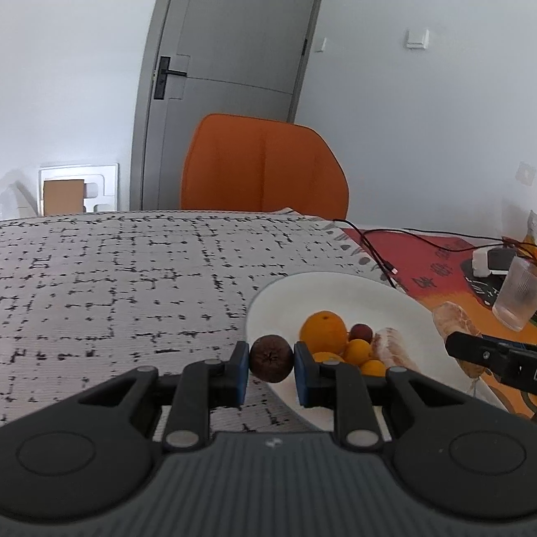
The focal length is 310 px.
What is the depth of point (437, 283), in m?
0.463
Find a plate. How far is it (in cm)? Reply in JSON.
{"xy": [279, 310], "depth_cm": 27.0}
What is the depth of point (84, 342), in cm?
21.6
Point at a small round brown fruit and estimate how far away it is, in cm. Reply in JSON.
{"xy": [272, 357], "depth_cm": 13.2}
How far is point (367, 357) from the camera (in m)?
0.242
